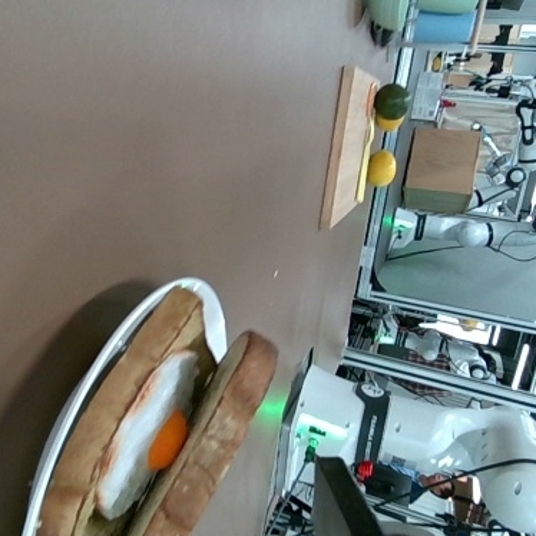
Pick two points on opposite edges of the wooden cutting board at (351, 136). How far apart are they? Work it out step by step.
Physical size ≈ 24.0 cm
Edges: (339, 219), (361, 70)
Size in the image = √((361 − 339)² + (219 − 70)²) = 151 px
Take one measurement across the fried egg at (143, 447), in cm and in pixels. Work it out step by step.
Physical size ≈ 9.0 cm
Edges: (104, 516), (195, 357)
Size in the image = √((195 − 104)² + (516 − 357)²) = 183 px
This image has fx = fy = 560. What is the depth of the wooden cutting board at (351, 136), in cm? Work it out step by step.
Depth = focal length × physical size / size in the image = 560 × 24.0 / 151 = 89.0 cm
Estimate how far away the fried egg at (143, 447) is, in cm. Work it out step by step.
Depth = focal length × physical size / size in the image = 560 × 9.0 / 183 = 27.5 cm
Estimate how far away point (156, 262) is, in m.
0.344
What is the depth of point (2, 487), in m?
0.240
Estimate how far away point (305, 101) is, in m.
0.620
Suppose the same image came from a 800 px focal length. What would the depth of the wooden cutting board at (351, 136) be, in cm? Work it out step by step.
Depth = focal length × physical size / size in the image = 800 × 24.0 / 151 = 127.2 cm
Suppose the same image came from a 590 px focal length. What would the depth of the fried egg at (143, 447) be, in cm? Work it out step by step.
Depth = focal length × physical size / size in the image = 590 × 9.0 / 183 = 29.0 cm
